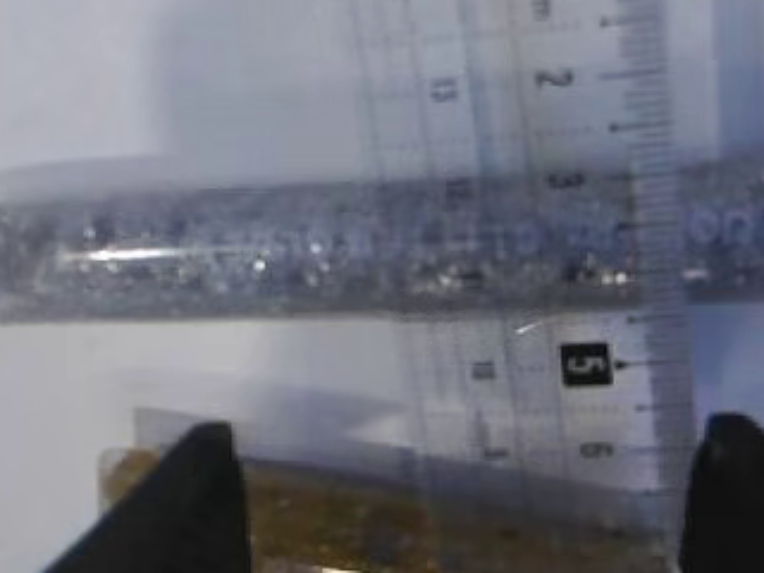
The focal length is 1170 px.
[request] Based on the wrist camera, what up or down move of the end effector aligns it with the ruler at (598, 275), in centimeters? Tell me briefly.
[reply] 1.6 cm up relative to the gripper axis.
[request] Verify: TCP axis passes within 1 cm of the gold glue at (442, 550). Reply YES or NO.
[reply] NO
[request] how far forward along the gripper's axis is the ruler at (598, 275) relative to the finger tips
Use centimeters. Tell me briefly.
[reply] Close to 0.9 cm.
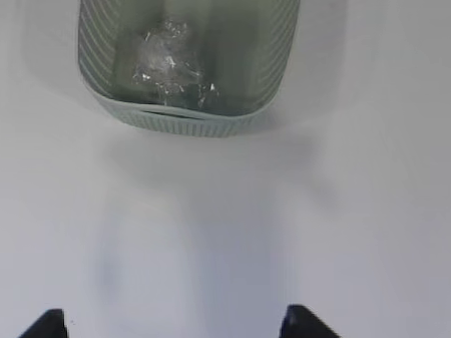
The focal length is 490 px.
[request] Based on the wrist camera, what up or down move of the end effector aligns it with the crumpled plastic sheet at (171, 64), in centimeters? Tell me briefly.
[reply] 2.0 cm up relative to the gripper axis.
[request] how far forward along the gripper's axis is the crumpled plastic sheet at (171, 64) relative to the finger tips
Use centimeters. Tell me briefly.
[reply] Close to 32.2 cm.
